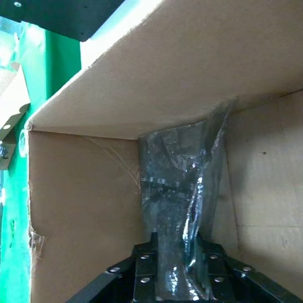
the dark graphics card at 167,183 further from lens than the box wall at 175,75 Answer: Yes
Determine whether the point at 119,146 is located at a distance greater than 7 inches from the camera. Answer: Yes
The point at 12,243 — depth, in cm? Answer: 97.0 centimetres
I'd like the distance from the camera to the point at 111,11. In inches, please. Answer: 17.5 inches
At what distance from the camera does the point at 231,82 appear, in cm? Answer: 18.0 centimetres
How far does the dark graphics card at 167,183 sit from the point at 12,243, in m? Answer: 0.928 metres
